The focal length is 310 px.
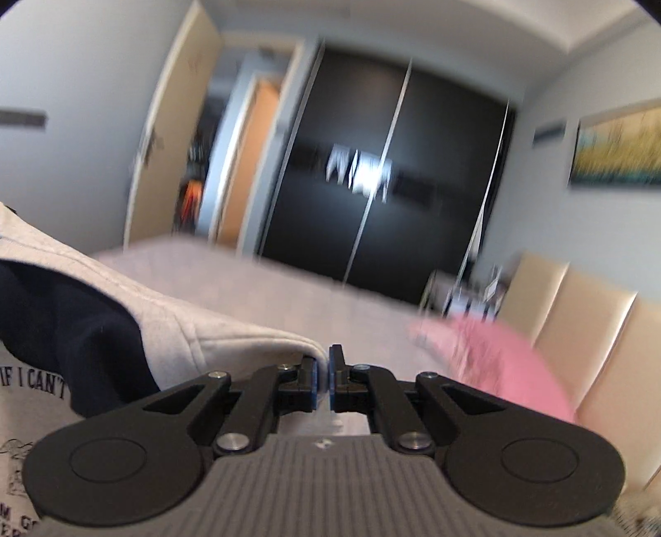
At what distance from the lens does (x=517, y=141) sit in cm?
193.4

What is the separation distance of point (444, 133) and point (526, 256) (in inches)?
47.88

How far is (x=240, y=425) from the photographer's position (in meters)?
0.063

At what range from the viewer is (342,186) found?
2.343 meters

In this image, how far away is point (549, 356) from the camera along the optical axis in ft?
3.378

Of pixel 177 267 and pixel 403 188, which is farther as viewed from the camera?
pixel 403 188

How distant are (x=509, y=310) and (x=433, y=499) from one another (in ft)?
5.761

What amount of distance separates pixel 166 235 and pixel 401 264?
1.991 m

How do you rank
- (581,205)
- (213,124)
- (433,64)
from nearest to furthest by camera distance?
1. (581,205)
2. (433,64)
3. (213,124)

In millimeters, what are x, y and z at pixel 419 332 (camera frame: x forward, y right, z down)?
(1269, 386, 232)

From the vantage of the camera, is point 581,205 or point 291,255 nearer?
point 581,205

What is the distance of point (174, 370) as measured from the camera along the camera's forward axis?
0.132 m

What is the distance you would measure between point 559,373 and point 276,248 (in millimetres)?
2196

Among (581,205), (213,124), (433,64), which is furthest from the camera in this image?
(213,124)

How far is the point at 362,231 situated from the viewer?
2.410 m

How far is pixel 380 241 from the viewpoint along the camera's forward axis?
2.407m

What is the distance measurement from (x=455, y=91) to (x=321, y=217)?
1544mm

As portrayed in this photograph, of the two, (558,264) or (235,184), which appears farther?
(235,184)

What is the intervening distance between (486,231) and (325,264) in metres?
1.358

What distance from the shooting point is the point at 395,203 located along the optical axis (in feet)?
7.617

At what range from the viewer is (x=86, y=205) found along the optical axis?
4.756ft

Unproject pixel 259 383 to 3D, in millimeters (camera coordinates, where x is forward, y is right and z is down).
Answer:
(87, -21, 31)

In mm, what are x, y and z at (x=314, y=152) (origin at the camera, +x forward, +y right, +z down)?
(2298, -121, -1002)
